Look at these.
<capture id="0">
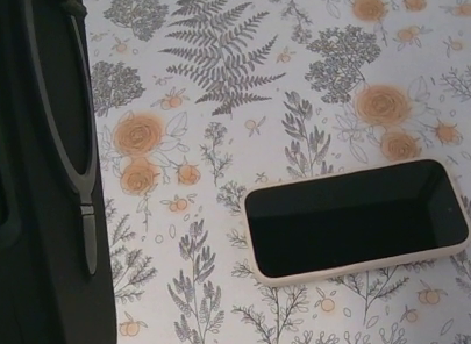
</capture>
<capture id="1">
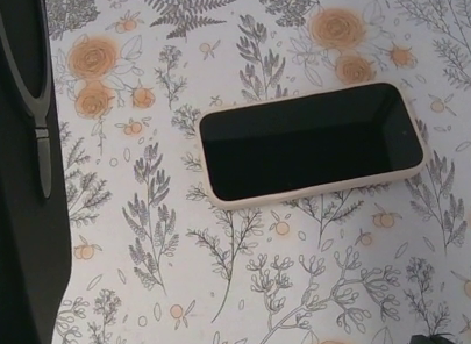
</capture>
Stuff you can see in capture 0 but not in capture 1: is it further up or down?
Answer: up
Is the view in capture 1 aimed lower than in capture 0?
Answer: yes
